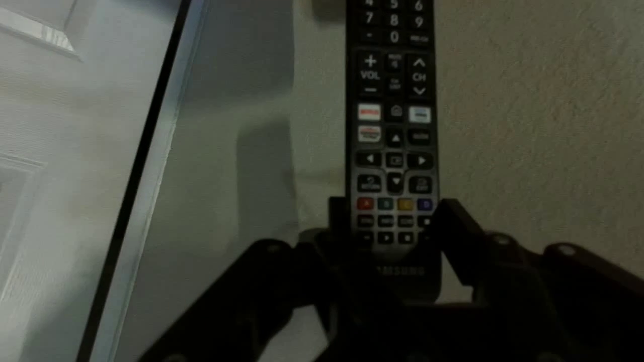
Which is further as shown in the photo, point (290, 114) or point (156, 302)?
point (156, 302)

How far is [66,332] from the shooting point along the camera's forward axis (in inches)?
21.45

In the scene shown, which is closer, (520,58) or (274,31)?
(520,58)

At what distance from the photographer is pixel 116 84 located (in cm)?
64.7

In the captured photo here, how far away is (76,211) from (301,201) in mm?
412

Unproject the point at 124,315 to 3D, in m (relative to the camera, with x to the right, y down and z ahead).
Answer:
(-0.294, 0.197, 0.545)

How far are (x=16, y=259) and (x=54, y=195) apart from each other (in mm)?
101

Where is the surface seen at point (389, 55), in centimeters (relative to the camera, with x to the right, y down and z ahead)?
(3.0, -5.8, 16.8)

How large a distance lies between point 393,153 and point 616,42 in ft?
0.664

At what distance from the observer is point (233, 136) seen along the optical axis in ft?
1.657

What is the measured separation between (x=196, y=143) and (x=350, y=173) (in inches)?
18.00

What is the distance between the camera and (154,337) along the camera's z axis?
491mm

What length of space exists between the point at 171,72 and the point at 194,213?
31.0 cm

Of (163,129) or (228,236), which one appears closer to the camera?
(228,236)

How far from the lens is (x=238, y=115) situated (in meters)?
0.513

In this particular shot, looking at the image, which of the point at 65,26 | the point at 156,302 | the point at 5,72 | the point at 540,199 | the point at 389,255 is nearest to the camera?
the point at 389,255

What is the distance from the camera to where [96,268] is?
57.9 centimetres

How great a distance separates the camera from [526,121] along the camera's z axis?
0.267 metres

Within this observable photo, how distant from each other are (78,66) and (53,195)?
221mm

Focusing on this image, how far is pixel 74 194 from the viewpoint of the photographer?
581mm

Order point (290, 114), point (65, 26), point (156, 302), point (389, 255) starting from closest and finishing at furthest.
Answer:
point (389, 255)
point (290, 114)
point (156, 302)
point (65, 26)

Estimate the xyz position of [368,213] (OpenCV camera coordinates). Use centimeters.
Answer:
(1.9, 1.3, 15.6)

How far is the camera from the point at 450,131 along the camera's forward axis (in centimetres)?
30.1
